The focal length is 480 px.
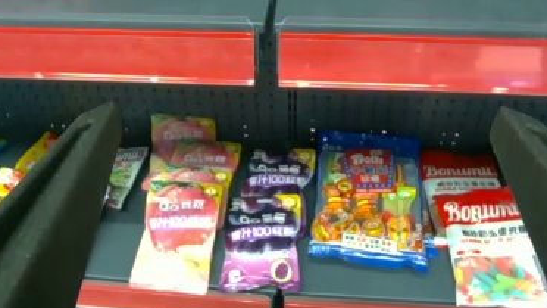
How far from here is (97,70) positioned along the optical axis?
0.373 metres

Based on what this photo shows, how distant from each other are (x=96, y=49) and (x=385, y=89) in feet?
0.733

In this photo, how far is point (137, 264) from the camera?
0.663 m

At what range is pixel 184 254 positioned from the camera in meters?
0.664

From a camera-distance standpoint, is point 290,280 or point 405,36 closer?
point 405,36

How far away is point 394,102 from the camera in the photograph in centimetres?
74.3

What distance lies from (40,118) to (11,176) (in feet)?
0.419

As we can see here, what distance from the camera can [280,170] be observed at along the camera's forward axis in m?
0.756

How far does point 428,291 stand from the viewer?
0.630 m

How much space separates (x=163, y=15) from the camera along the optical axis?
362 millimetres

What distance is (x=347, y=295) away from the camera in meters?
0.631

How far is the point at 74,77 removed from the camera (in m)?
0.377

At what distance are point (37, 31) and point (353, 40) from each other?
0.806ft

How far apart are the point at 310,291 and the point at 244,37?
0.397 m

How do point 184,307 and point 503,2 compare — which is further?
point 184,307

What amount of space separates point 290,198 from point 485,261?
0.919ft

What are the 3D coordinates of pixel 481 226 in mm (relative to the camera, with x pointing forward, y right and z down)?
(654, 286, 100)

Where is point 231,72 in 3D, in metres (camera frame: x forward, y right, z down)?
(0.361, -0.031, -0.060)

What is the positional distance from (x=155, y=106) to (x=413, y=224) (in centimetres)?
45.3

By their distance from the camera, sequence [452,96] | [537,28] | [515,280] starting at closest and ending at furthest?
1. [537,28]
2. [515,280]
3. [452,96]

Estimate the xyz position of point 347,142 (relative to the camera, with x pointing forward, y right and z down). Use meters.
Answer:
(0.760, 0.119, -0.017)

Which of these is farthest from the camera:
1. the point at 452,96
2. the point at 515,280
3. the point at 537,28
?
the point at 452,96

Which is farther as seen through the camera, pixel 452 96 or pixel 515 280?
pixel 452 96
